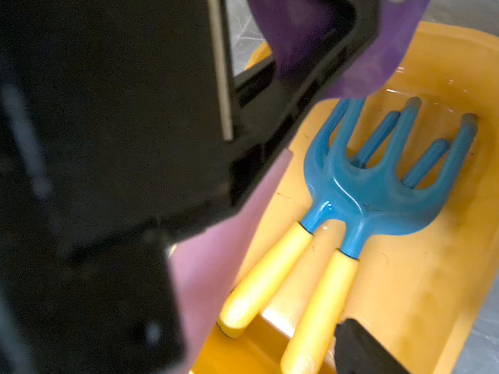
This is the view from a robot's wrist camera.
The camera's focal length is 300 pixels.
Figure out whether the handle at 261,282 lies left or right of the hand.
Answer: Easy: right.
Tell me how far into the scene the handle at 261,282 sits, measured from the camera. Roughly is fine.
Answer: Estimated at 23 cm.
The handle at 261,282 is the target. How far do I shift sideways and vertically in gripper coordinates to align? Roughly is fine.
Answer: You'd move 4 cm to the right and 9 cm down.
